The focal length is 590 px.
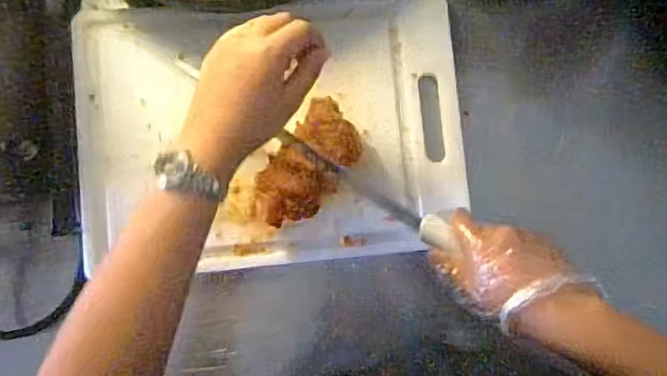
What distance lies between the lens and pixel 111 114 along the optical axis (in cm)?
54.2

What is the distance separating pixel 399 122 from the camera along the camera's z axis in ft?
1.794

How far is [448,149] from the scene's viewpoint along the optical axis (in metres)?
0.548

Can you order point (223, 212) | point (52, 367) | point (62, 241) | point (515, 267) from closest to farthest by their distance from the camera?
1. point (52, 367)
2. point (515, 267)
3. point (223, 212)
4. point (62, 241)

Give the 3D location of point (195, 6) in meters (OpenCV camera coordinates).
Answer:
(-0.113, -0.150, 0.499)

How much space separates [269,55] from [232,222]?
0.602 feet

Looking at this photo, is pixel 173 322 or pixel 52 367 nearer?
pixel 52 367

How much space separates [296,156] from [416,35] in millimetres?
170

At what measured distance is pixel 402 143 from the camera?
0.546m

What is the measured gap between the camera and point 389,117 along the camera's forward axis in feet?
1.793

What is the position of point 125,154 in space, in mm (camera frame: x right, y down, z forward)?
(-183, -30, 538)

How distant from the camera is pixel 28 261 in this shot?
58.6 cm

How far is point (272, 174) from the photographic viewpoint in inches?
19.84

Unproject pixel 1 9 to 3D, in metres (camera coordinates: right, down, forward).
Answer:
(-0.281, -0.152, 0.530)

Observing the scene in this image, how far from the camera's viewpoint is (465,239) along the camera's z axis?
431mm

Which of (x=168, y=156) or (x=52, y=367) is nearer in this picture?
(x=52, y=367)

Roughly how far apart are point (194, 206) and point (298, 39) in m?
0.138

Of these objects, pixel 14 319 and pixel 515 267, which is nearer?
pixel 515 267

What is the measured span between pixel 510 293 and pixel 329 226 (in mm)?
190

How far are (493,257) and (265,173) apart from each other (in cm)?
20.6

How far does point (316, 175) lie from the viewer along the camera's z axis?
50.7 cm

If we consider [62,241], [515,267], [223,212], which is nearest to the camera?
[515,267]

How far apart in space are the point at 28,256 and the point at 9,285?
0.030 m
